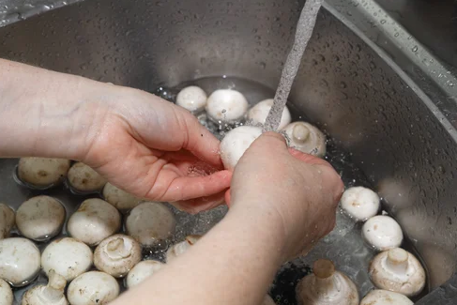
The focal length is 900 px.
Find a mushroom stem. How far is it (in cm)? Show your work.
Position in the image: (324, 276)
Edges: (322, 259), (326, 293)
Span in the image = sqrt((326 - 322)^2 + (293 - 259)^2) = 34 px
Physical span: about 2.3 cm
Distance from the camera = focal length * physical span / span in the image = 900 * 2.3 / 34 = 60.9 cm
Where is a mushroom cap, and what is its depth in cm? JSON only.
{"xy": [327, 294], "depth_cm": 62.5}
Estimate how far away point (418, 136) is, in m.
0.653
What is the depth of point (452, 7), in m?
0.691
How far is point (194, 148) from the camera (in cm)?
63.6
